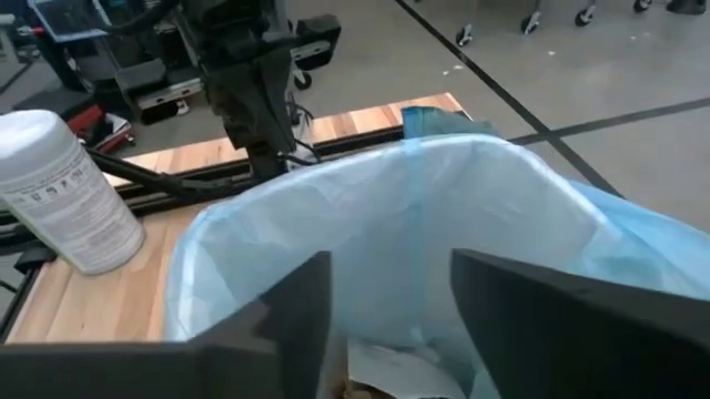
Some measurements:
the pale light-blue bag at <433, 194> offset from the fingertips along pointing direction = 10.7 cm.
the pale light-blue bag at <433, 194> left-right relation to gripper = Right.
